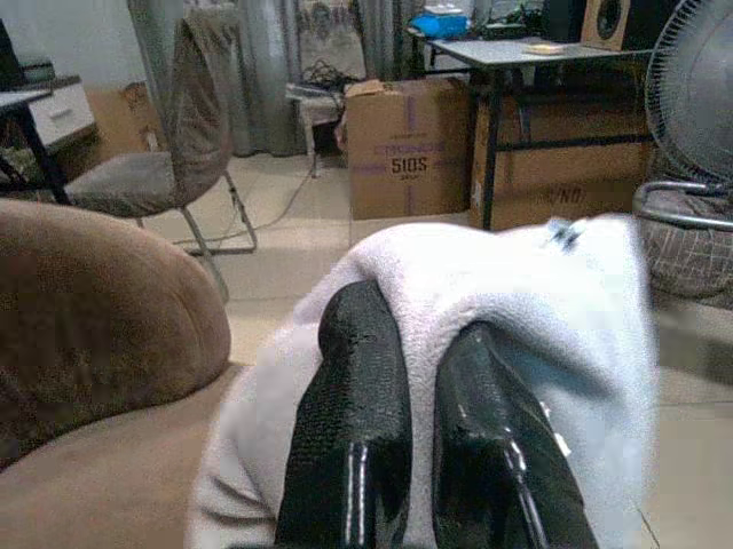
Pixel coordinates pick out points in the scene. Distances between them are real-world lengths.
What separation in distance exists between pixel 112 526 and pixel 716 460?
3.513 ft

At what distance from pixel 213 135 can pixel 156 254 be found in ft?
2.74

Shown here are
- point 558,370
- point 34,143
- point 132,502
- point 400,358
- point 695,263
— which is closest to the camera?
point 400,358

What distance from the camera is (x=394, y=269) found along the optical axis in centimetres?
9.2

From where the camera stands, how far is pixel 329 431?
61 millimetres

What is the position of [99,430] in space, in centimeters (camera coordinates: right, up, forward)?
(-37.0, -21.3, 64.2)

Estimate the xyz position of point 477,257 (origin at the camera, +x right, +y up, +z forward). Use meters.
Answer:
(0.022, 0.004, 0.097)

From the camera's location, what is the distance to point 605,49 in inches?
47.19

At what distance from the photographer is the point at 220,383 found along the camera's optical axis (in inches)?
27.96

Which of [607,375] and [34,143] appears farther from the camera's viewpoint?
[34,143]

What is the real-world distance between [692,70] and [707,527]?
33.13 inches

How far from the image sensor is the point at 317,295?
124mm

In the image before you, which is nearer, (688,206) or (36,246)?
(36,246)

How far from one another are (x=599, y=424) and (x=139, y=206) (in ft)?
4.77

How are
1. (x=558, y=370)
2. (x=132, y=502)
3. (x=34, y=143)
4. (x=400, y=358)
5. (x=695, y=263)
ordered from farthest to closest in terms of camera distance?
(x=34, y=143) > (x=695, y=263) > (x=132, y=502) > (x=558, y=370) > (x=400, y=358)

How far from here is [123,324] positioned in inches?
24.69

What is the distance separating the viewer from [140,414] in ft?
2.18

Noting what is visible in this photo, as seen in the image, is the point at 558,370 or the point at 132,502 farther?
the point at 132,502

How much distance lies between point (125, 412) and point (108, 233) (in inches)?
10.04

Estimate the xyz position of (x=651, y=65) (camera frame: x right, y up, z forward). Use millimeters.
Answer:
(573, 428, 949)

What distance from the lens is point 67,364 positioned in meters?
0.62

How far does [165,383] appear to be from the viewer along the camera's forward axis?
667 mm
